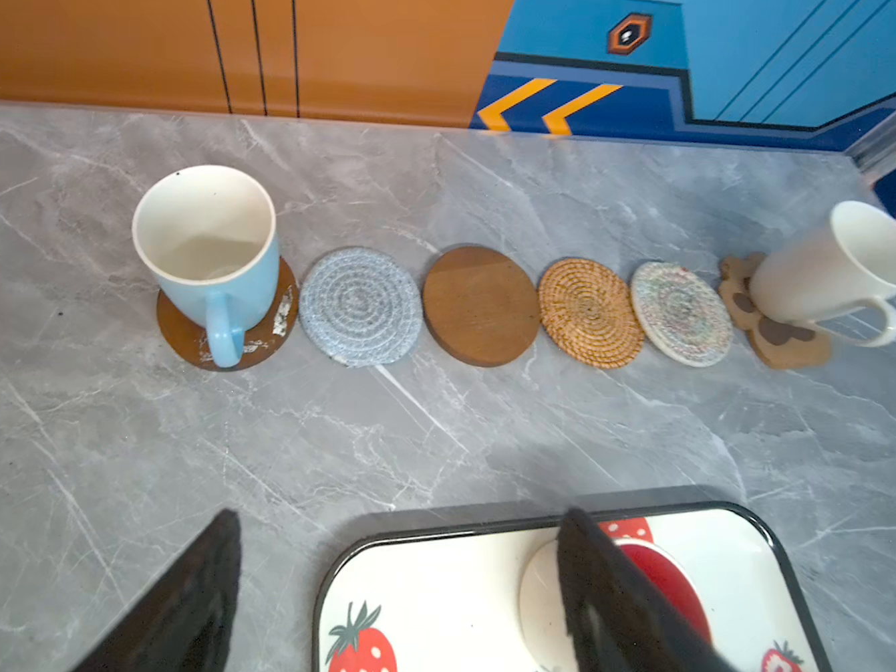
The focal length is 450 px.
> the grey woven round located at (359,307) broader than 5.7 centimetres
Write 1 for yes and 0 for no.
1
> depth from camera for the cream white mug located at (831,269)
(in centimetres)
38.2 centimetres
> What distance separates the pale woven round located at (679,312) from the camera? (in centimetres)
44.2 centimetres
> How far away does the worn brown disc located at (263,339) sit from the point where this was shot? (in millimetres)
358 millimetres
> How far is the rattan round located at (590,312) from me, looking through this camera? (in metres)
0.428 metres
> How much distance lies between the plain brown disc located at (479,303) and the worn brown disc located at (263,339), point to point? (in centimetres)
18.7 centimetres
